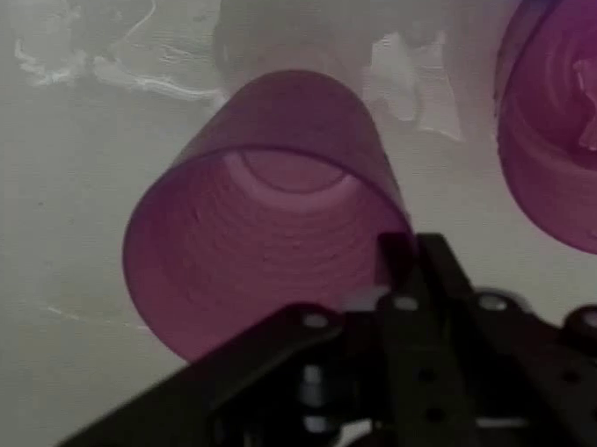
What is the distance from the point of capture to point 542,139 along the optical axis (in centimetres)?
25.9

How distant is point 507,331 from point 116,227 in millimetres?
210

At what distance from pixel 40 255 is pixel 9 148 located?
2.15 inches

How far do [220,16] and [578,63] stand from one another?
137mm

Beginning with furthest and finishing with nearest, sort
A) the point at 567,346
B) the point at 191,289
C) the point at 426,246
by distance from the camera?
1. the point at 191,289
2. the point at 426,246
3. the point at 567,346

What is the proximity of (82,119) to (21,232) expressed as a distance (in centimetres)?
6.6

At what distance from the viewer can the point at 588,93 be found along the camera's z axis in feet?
0.823

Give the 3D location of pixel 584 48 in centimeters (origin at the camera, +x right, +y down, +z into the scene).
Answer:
(10.7, -6.6, 24.2)

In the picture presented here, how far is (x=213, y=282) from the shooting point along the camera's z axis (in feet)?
0.645

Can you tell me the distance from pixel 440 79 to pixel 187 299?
13.3 centimetres

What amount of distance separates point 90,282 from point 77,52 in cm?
11.2

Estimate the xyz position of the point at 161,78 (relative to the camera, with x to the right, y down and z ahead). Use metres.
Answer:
(-0.054, -0.057, 0.250)

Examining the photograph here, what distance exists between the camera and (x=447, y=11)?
23.6 centimetres

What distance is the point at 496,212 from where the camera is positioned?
0.923 ft

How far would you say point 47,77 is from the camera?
0.822 ft

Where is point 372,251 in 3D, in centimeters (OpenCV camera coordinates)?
(2.5, 0.9, 21.9)

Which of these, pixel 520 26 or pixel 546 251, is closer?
pixel 520 26

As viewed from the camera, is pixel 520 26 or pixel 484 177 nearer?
pixel 520 26

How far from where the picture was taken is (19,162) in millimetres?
270

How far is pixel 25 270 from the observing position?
30.1 cm

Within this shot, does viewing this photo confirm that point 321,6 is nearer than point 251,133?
No

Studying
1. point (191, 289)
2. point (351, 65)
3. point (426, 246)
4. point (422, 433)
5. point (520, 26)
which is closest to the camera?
point (422, 433)

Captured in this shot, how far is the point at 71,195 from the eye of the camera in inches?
11.00
